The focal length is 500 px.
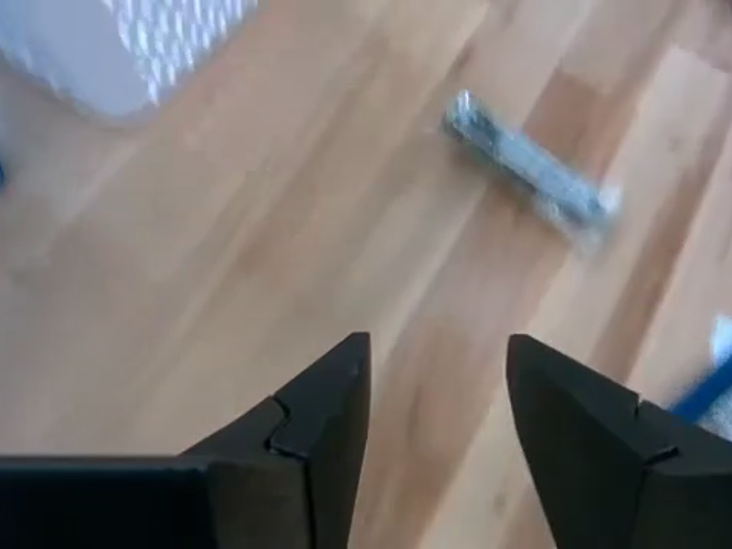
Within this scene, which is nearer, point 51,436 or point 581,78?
point 51,436

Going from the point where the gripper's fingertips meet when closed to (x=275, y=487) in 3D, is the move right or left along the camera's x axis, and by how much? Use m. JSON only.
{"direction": "left", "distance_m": 0.025}

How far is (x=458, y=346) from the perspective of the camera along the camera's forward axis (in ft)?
0.629

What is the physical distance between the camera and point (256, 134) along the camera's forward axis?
0.715ft

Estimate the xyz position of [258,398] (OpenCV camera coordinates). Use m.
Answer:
(-0.039, 0.046, 0.184)

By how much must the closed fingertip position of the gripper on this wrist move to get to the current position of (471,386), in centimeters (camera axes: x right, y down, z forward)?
(2.4, 2.3, 7.9)

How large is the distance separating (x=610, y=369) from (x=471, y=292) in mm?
63

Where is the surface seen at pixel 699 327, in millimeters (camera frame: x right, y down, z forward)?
(139, 22, 197)

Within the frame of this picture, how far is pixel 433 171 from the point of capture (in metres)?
0.215

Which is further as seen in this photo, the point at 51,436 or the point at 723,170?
the point at 723,170

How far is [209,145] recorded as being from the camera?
0.707 ft

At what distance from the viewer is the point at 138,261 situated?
0.652 feet

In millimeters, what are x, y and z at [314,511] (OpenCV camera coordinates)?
(-6, 30, 63)

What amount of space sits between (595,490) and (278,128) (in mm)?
192

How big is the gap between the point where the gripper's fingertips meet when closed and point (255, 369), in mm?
99

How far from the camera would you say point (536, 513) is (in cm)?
17.4

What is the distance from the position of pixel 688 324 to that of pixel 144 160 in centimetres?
23.8

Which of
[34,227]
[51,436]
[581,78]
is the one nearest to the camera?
[51,436]

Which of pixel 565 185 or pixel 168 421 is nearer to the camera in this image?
pixel 168 421

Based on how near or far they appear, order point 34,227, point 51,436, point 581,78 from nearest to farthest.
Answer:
point 51,436 → point 34,227 → point 581,78

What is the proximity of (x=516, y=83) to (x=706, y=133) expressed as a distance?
9.5cm

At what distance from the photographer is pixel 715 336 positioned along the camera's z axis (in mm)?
196

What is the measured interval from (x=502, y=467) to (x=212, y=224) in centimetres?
14.7

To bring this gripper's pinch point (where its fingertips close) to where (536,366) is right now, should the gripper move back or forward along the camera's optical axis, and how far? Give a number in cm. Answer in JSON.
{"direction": "back", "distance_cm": 2.2}

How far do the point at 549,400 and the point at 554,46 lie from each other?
8.53 inches

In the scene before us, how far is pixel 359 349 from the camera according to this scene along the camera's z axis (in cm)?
9.6

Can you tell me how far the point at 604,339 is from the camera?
0.194m
